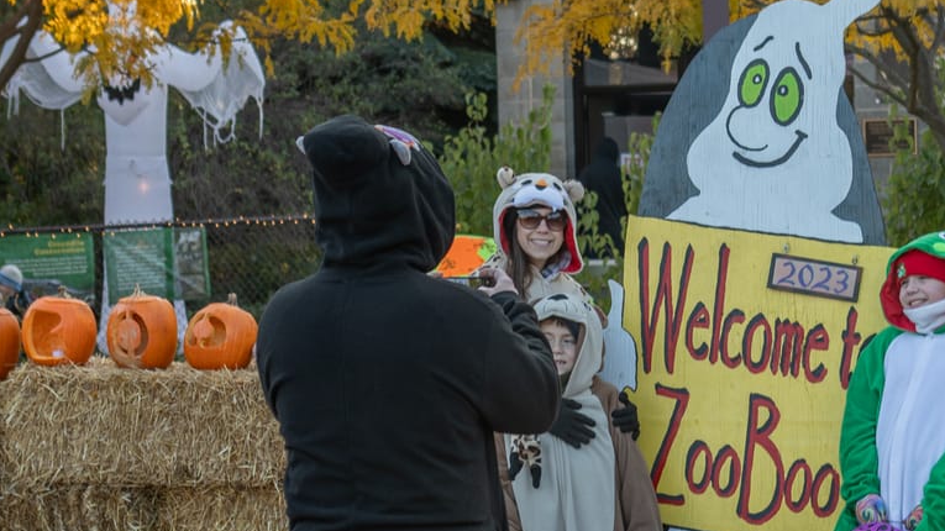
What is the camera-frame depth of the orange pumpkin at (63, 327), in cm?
722.7
